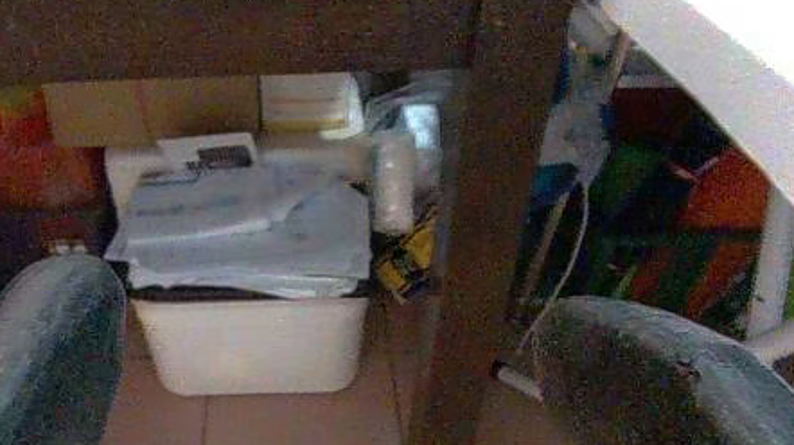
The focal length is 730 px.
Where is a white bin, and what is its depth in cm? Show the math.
Location: (252, 336)
Edges: (148, 347), (360, 347)
Size in pixels = 360 − 148 = 212 px
Actual size ≈ 29.2 cm
Distance = focal length × actual size ÷ size in pixels = 730 × 29.2 ÷ 212 = 100.5 cm
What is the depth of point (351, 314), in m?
0.952
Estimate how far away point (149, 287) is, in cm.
94.0
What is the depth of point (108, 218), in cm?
118.4
